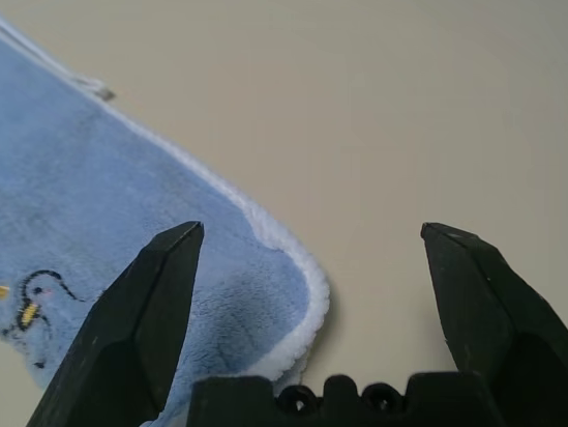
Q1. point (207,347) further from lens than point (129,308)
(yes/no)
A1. yes

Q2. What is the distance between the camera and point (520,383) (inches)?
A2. about 3.1 inches

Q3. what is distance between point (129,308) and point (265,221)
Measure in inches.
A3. about 4.0 inches

